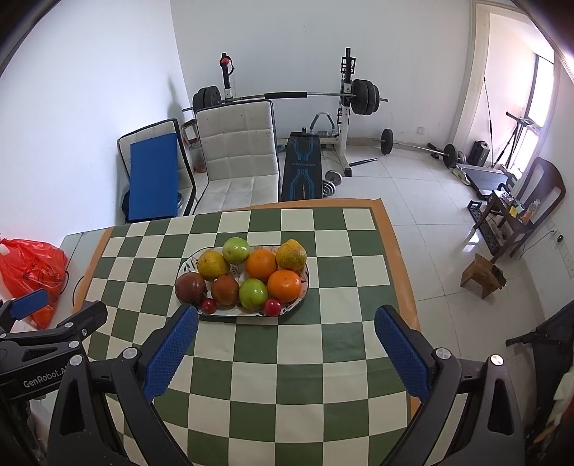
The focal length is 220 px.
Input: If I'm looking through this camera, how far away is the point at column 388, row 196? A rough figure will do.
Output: 1.68 m
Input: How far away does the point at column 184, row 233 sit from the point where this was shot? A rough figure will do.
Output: 0.55 m
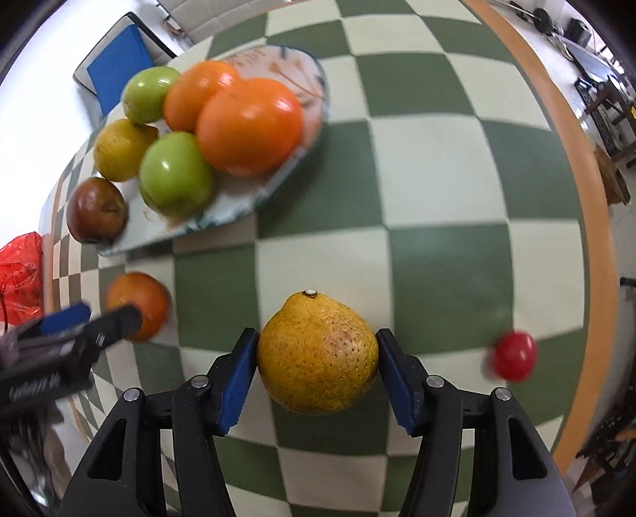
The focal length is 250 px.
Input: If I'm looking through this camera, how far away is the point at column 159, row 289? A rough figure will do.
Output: 0.15 m
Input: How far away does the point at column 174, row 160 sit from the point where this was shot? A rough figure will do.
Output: 0.11 m
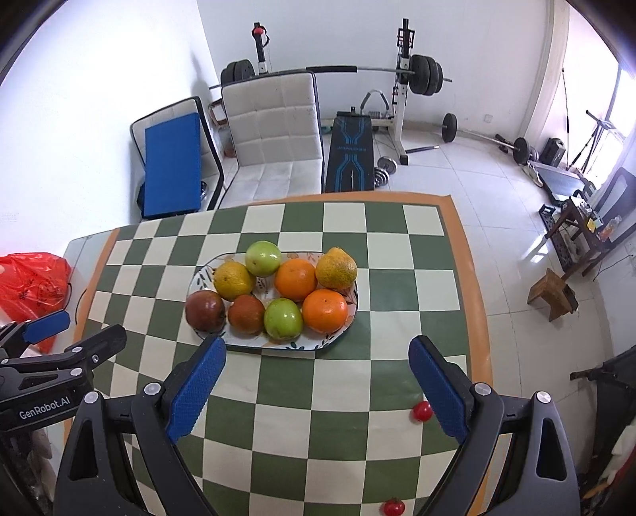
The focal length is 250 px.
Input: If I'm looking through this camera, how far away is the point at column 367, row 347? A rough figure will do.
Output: 0.34 m
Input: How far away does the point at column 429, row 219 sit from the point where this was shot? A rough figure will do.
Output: 0.44 m
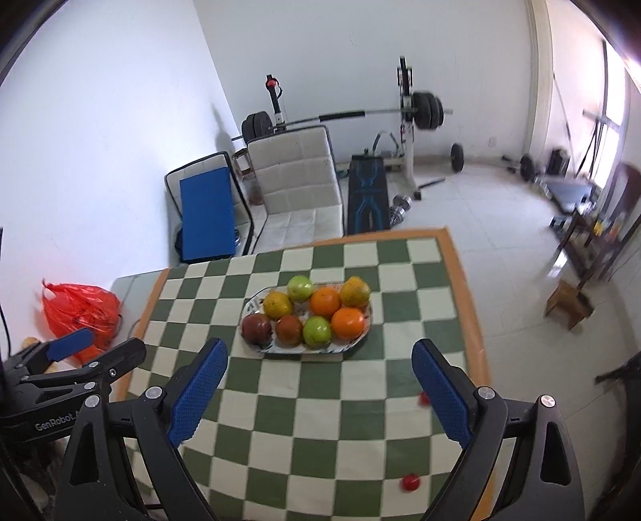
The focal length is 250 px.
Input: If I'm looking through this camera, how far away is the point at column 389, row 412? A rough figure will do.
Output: 0.37 m
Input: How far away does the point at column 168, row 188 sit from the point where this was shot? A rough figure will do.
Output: 1.15 m
